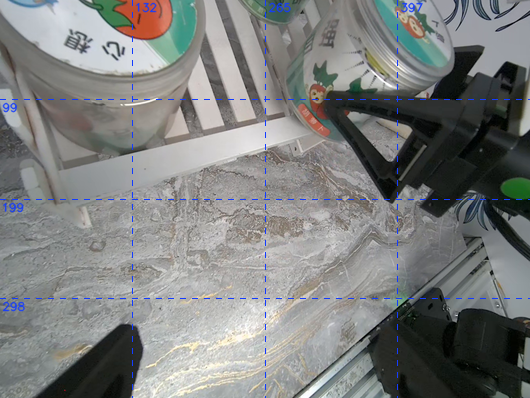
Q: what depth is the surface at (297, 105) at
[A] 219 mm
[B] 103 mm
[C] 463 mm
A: [A] 219 mm
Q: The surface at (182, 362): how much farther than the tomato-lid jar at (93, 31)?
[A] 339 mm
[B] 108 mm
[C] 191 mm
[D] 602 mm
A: [C] 191 mm
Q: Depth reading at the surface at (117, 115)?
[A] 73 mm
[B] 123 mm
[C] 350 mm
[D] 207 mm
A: [B] 123 mm
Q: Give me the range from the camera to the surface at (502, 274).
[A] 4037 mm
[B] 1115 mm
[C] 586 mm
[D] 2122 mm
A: [C] 586 mm
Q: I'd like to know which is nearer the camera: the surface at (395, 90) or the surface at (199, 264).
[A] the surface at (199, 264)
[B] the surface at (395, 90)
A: [B] the surface at (395, 90)
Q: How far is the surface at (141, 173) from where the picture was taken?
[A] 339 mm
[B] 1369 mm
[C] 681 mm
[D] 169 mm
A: [D] 169 mm
